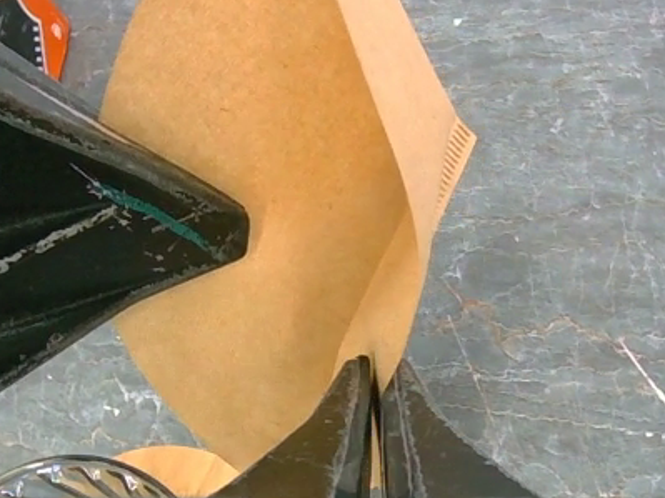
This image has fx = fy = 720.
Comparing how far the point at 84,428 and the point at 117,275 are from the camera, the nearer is the point at 117,275.
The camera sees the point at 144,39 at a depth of 12.7 cm.
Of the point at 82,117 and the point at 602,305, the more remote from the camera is the point at 602,305.
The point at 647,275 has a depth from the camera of 36.8 cm.
